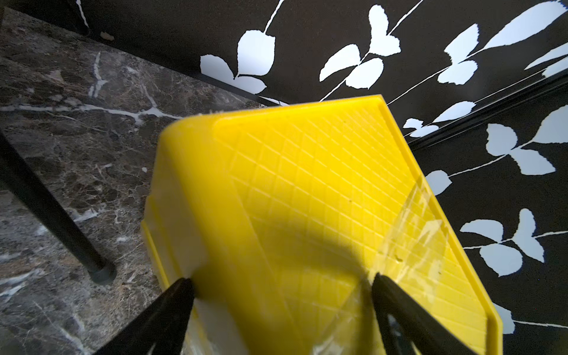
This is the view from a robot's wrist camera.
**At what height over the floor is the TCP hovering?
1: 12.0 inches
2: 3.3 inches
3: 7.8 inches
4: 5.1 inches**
3

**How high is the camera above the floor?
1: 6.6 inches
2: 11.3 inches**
2

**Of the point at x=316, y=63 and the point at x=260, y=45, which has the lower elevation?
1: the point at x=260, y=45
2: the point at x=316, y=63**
1

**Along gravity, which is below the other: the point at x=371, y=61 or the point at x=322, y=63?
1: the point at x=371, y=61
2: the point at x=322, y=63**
2

